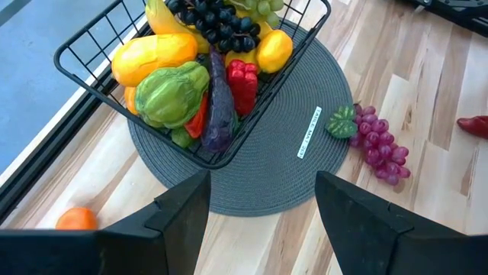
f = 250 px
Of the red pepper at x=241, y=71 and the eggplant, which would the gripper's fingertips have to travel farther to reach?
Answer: The red pepper.
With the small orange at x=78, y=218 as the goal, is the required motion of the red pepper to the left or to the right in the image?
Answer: Left.
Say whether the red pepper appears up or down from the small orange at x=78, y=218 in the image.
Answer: Up.
